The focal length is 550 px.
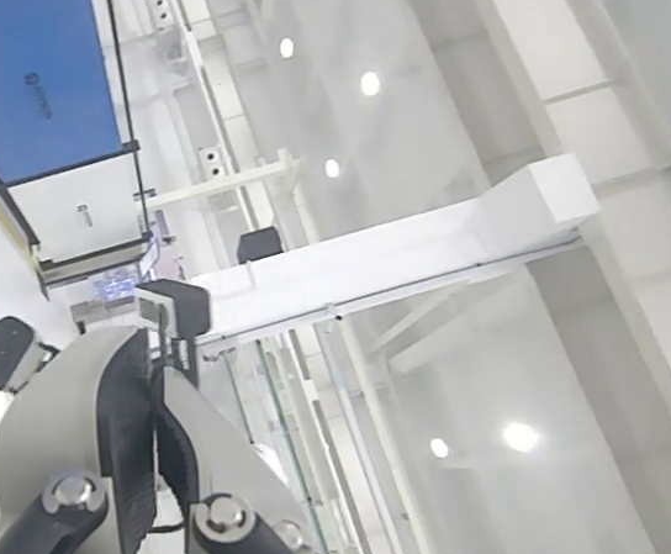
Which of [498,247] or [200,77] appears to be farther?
[200,77]

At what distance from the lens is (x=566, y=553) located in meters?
4.028

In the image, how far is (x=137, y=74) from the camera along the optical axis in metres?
5.108

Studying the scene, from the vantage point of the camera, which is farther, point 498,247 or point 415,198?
point 415,198

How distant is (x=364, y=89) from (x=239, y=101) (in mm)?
1359

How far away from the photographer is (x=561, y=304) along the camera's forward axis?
3903 millimetres

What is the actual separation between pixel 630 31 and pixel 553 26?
0.343 m

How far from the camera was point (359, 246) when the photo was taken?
3280mm

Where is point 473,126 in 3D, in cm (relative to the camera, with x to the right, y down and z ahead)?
(76.6, -94.0, 422.9)

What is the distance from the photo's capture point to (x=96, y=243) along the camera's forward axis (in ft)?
10.031

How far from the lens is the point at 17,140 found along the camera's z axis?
2266 mm

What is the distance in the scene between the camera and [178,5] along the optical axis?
545.6 centimetres

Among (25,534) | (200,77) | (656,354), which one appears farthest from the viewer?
(200,77)

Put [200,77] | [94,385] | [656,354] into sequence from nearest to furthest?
[94,385]
[656,354]
[200,77]

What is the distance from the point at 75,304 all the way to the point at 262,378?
2107 mm

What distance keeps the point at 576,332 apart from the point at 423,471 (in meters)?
1.853

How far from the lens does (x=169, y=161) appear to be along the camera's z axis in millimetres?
4988

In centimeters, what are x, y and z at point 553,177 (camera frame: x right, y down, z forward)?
(95.1, -45.3, 328.2)

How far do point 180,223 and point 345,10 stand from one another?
82.65 inches

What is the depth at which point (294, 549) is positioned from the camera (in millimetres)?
80

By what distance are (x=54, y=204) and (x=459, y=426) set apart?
3.456 metres

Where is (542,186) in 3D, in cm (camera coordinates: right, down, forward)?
(89.9, -40.5, 325.3)
